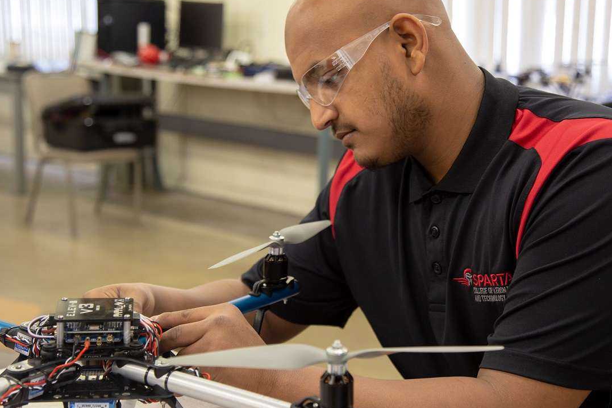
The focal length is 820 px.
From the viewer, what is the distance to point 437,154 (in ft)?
4.02

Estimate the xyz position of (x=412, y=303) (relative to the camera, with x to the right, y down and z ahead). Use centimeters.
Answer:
(16, 15, 125)

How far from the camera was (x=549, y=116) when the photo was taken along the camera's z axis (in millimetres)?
1146

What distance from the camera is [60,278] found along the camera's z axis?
3.92 m

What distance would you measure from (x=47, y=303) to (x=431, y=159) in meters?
2.70

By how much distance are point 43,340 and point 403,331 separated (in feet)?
1.92

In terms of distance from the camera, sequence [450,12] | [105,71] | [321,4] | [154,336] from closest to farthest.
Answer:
[154,336] < [321,4] < [450,12] < [105,71]

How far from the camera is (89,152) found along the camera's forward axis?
4798 millimetres

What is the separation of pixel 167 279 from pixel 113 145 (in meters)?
1.30

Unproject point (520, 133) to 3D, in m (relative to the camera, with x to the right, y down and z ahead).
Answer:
(0.30, -0.10, 1.15)

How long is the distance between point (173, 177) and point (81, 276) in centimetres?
249

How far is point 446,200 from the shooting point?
3.91 ft

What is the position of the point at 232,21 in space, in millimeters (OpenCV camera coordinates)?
(-521, -1288, 5772)

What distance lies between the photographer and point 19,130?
19.2 feet

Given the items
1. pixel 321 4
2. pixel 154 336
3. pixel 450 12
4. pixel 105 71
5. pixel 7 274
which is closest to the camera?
pixel 154 336

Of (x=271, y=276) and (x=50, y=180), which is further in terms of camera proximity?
(x=50, y=180)

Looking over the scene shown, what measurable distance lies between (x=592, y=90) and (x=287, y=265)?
2.92m

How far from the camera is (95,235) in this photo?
478 cm

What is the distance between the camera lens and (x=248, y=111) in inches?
229

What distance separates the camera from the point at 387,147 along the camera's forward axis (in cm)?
119

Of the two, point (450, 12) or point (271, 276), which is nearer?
point (271, 276)

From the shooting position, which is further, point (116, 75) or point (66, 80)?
point (116, 75)

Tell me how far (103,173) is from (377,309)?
14.7ft
